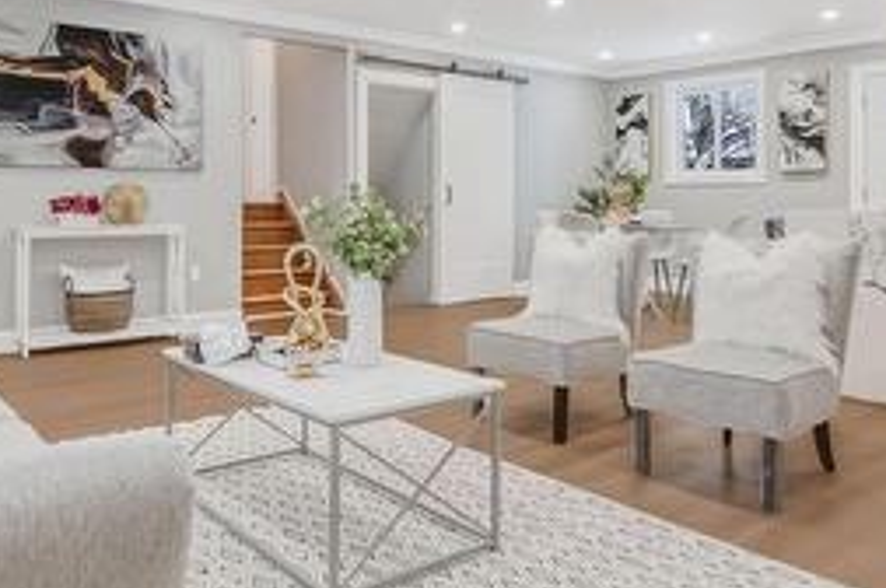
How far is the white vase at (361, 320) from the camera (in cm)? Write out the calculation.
Opposite edges: (363, 274), (363, 366)
True size ≈ 29.5 cm
Apparent size = 366 - 274 = 92 px
Focal length ≈ 800 px
Distance = focal length * true size / apparent size = 800 * 29.5 / 92 = 256.5 cm
